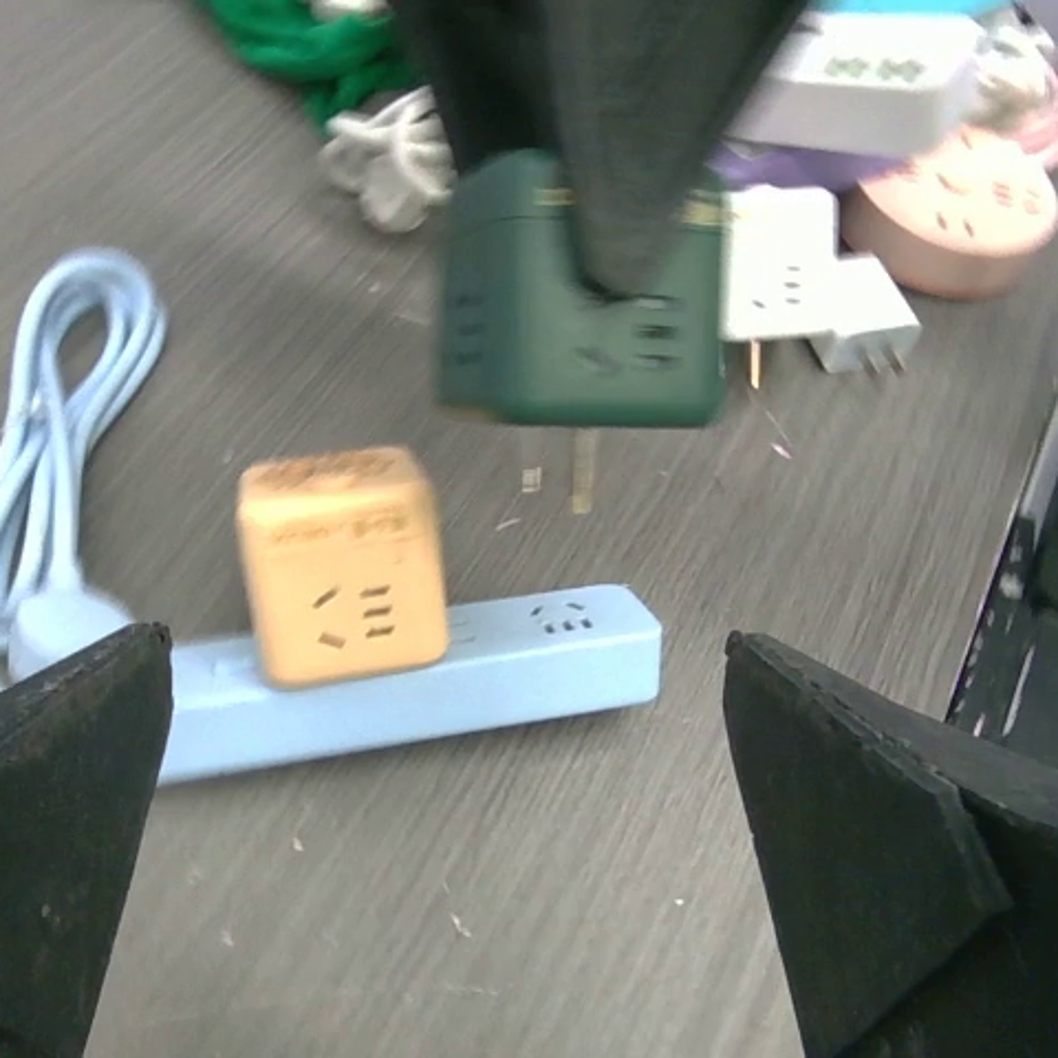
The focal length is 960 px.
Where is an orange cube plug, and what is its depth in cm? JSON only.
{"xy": [340, 563], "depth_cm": 27.1}
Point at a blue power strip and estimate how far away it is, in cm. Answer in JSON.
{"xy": [532, 653], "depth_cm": 30.0}
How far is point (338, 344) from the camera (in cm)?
41.9
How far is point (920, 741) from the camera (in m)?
0.10
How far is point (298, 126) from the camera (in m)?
0.49
